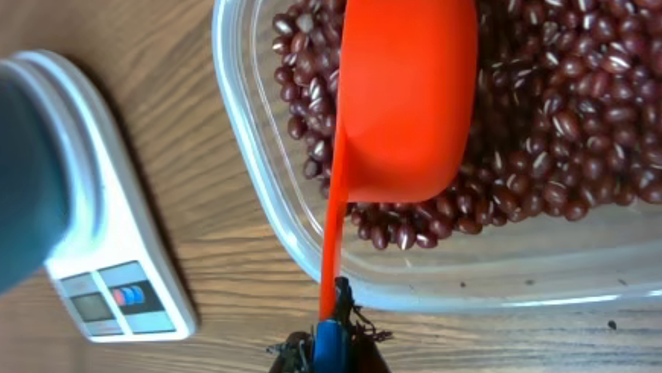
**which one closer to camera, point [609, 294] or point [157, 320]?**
Should be point [609, 294].

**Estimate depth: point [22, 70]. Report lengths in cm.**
About 31.1 centimetres.

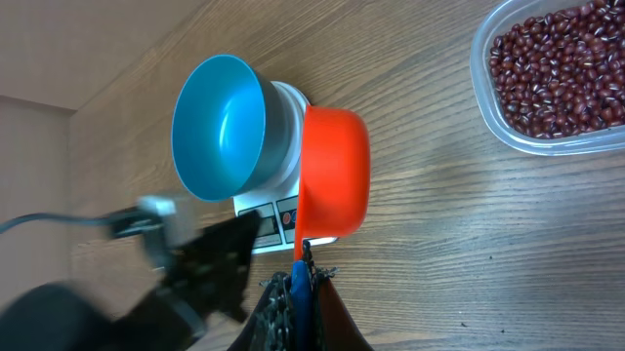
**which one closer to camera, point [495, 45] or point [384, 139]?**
Should be point [495, 45].

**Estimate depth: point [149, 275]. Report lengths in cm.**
About 61.5 centimetres.

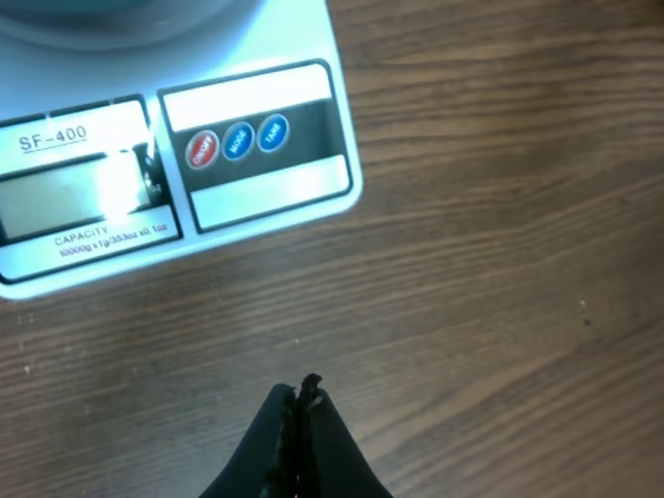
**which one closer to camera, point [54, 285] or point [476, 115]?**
Should be point [54, 285].

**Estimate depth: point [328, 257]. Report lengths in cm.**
About 20.6 centimetres.

